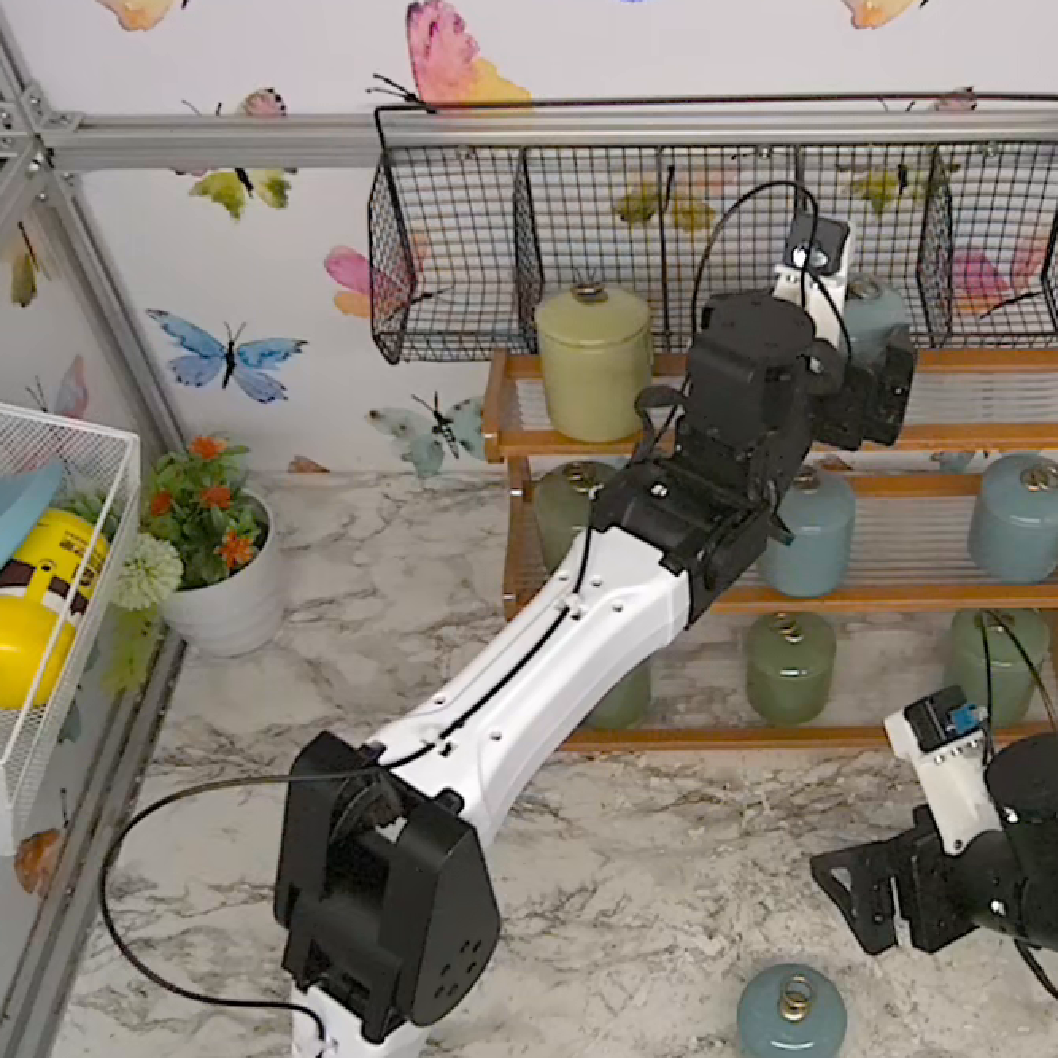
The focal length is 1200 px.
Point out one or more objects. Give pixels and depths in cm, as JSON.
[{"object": "blue canister", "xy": [790, 1023], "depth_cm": 80.5}, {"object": "yellow toy bottle", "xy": [15, 639], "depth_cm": 71.0}, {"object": "blue canister", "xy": [1022, 513], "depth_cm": 91.6}, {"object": "potted flower plant", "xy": [204, 564], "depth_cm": 103.3}]
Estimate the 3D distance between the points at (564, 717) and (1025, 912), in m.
0.279
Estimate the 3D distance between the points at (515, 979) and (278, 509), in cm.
57.7
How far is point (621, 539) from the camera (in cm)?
62.5
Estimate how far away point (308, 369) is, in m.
1.147
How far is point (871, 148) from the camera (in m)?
0.939
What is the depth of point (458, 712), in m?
0.553
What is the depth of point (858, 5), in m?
0.901
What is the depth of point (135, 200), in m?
1.016
